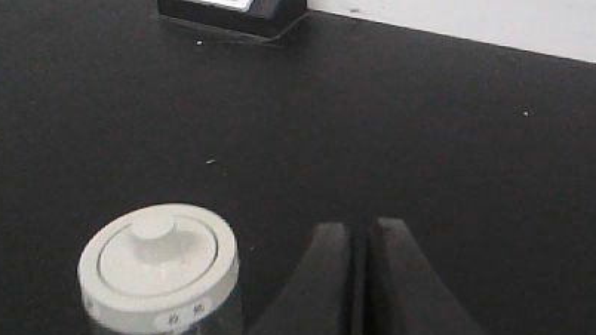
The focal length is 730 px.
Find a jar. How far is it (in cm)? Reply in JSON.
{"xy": [159, 272], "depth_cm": 36.8}
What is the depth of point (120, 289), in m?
0.359
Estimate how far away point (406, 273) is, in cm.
9.8
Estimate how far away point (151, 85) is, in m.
0.690
